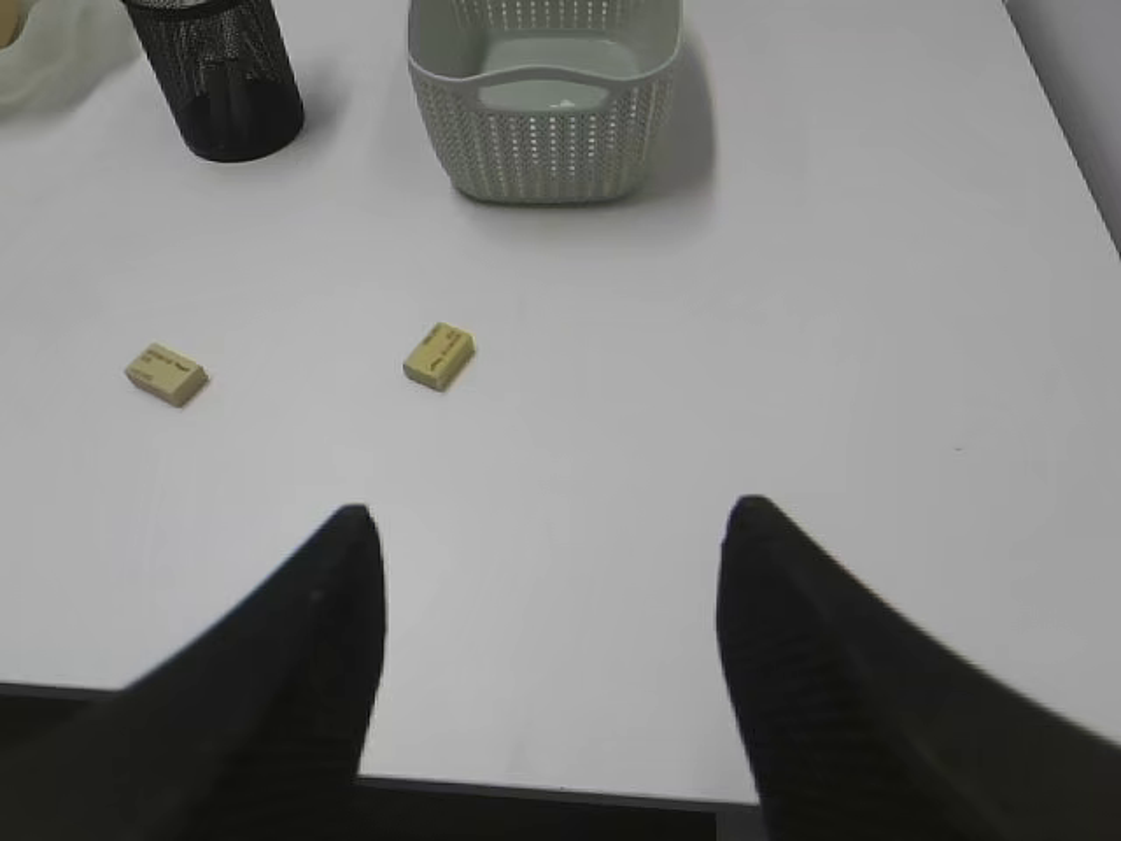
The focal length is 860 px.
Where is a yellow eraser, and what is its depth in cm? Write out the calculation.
Location: (445, 349)
Edge pixels: (420, 382), (461, 330)
Size in pixels = √((461 − 420)² + (382 − 330)²) = 66 px
Actual size ≈ 3.4 cm
Depth = focal length × actual size ÷ size in pixels = 860 × 3.4 ÷ 66 = 44.3 cm
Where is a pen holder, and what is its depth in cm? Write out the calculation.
Location: (216, 51)
Edge pixels: (164, 91), (283, 40)
Size in pixels = √((283 − 164)² + (91 − 40)²) = 129 px
Actual size ≈ 7.4 cm
Depth = focal length × actual size ÷ size in pixels = 860 × 7.4 ÷ 129 = 49.3 cm
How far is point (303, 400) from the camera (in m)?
0.416
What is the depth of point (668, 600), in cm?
35.0
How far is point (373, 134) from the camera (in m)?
0.544
